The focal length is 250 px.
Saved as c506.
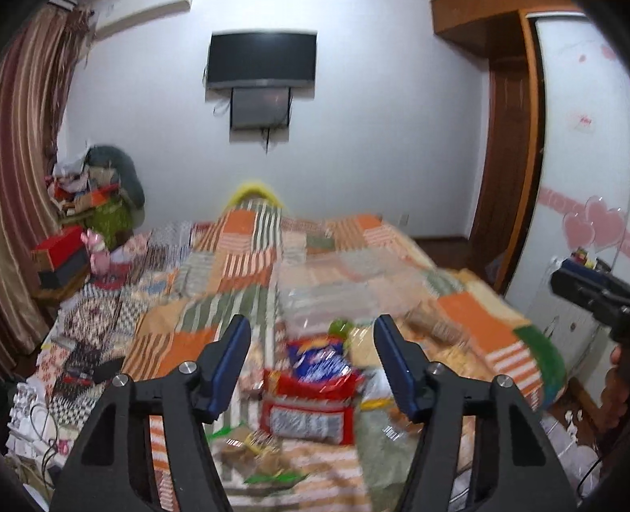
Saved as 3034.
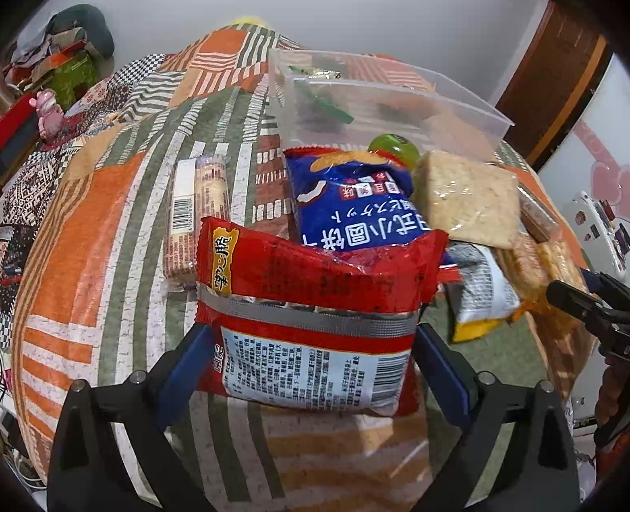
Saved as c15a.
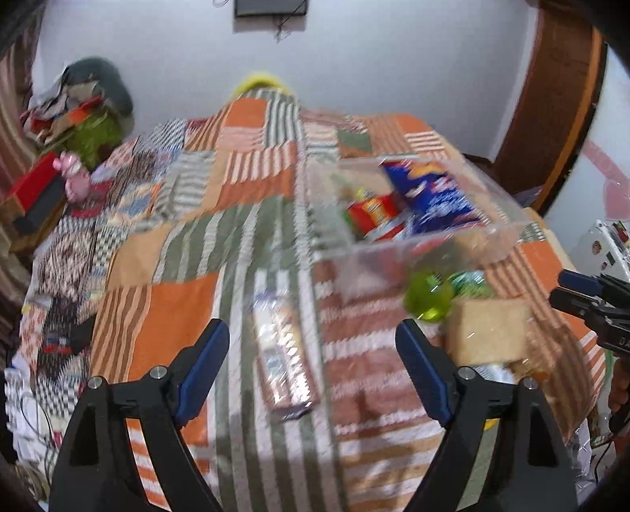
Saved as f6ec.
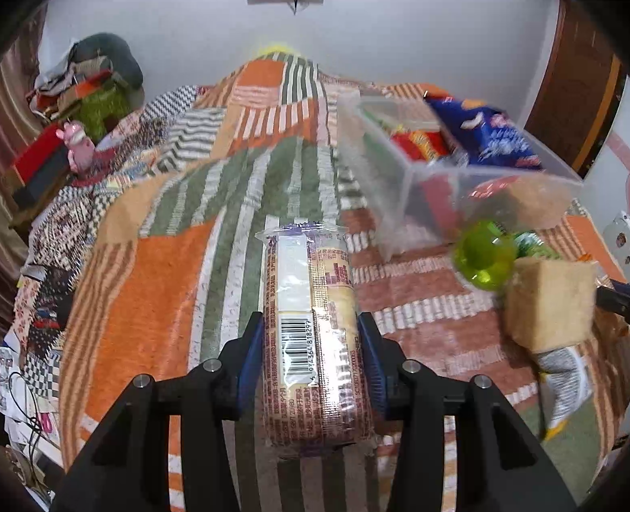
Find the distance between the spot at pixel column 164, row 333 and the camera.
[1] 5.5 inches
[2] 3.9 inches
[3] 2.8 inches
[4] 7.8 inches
[1]
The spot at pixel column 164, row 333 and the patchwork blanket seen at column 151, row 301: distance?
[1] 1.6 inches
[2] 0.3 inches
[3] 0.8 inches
[1]
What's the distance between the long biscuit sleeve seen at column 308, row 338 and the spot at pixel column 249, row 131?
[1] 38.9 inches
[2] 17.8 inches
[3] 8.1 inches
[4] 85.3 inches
[2]
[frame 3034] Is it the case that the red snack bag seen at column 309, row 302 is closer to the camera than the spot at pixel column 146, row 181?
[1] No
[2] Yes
[2]
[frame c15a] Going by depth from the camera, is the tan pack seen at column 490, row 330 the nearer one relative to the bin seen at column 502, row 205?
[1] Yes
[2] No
[1]
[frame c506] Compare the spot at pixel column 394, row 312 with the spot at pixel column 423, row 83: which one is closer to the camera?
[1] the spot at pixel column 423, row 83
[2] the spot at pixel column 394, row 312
[2]
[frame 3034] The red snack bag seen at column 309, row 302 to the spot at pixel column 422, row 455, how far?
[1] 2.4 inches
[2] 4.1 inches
[2]
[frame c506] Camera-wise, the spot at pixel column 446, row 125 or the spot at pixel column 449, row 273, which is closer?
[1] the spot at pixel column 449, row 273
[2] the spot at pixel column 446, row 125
[1]
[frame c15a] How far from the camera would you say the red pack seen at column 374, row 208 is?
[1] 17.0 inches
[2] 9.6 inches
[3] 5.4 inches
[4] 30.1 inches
[2]
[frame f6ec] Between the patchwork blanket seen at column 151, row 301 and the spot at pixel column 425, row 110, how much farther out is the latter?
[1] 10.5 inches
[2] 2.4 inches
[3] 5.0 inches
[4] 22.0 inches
[2]
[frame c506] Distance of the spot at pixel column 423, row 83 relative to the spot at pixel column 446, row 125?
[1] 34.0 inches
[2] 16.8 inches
[2]
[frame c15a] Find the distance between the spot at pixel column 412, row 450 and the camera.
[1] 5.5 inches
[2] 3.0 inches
[1]
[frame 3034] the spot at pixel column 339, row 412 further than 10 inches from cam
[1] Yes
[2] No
[2]
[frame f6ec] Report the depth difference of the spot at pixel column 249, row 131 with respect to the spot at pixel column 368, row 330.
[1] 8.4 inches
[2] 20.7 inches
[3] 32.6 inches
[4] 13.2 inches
[4]
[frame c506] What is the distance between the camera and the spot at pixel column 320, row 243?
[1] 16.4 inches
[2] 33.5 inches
[2]
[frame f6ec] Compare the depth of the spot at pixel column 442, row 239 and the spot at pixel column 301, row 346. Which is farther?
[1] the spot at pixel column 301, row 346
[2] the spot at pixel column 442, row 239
[2]
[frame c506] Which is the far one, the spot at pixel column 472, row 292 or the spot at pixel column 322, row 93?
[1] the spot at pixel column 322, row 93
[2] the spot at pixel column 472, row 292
[1]
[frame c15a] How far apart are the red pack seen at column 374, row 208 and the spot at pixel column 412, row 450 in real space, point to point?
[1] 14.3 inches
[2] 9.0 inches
[2]
